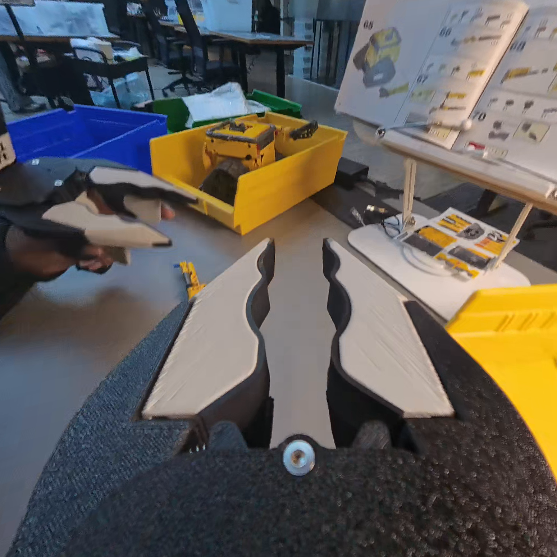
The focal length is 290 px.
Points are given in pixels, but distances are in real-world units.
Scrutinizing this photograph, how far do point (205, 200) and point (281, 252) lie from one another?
0.140m

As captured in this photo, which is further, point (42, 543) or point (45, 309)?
point (45, 309)

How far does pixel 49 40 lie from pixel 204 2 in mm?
2162

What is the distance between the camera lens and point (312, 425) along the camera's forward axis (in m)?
0.251

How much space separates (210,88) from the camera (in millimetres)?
3807

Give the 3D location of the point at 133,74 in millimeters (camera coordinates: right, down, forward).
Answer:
(-1027, -1479, 2156)

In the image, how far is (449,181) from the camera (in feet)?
7.071

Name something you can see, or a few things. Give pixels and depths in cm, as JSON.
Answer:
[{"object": "yellow bin", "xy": [256, 194], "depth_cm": 42.8}, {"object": "tracked yellow model", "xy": [237, 153], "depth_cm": 46.9}]

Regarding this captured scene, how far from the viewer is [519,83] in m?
0.238

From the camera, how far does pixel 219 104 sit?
2.229 feet

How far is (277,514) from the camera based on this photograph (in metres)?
0.046

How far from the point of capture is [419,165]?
237.9 cm

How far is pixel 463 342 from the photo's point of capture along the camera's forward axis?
0.827 ft

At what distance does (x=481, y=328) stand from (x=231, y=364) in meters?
0.262

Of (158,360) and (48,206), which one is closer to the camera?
(158,360)

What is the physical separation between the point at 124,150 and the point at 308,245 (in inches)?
13.91

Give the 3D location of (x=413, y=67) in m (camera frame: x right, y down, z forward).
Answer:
(0.151, -0.233, 0.299)
